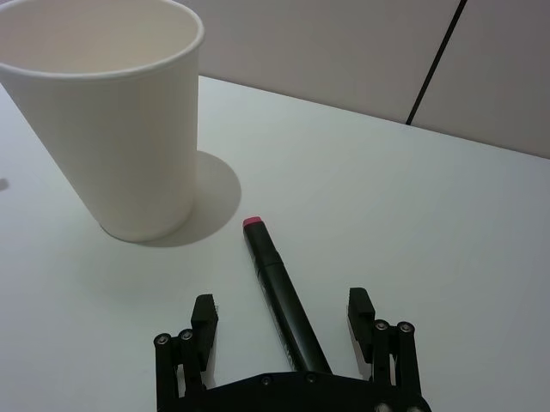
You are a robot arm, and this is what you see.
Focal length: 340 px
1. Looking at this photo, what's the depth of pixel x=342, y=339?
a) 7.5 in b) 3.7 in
a) 7.5 in
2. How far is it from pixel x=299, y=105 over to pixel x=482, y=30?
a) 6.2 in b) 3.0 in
a) 6.2 in
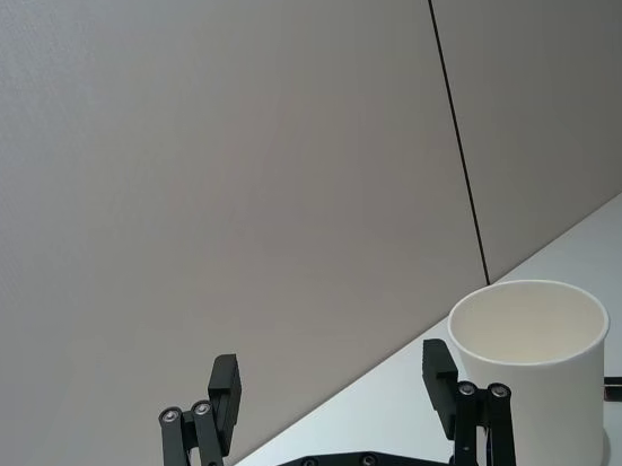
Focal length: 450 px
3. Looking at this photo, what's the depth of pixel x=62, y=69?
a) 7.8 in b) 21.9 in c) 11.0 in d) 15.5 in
c) 11.0 in
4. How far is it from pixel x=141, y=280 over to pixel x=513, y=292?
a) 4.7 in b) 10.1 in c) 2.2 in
b) 10.1 in
